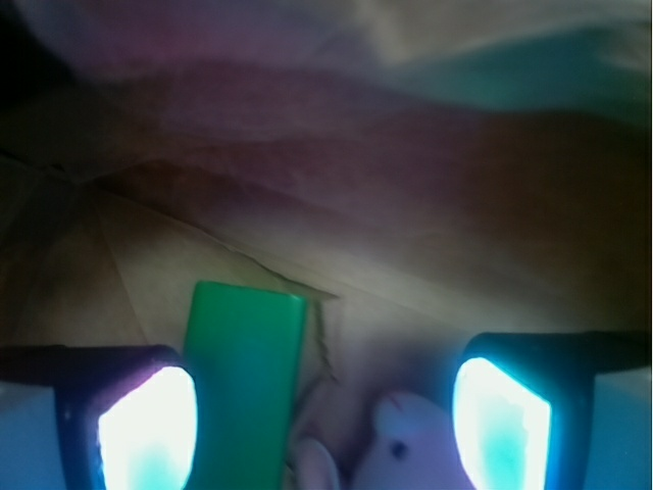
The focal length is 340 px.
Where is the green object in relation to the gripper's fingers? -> Between them, next to the left finger.
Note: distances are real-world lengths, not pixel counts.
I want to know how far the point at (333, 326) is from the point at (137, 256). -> Roughly 67 millimetres in a straight line.
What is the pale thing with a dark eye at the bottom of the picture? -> It looks like a small plush animal.
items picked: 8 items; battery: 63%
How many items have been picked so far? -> 8 items
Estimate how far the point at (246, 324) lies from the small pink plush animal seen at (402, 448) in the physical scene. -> Just about 62 millimetres.
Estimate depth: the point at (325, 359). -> Looks like 106 millimetres.
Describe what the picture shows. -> Two brightly lit gripper fingers are over a dim, creased brown surface with a green block and a pale toy animal near the bottom, and loose, pale material across the top.
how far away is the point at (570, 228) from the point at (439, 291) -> Approximately 47 millimetres.
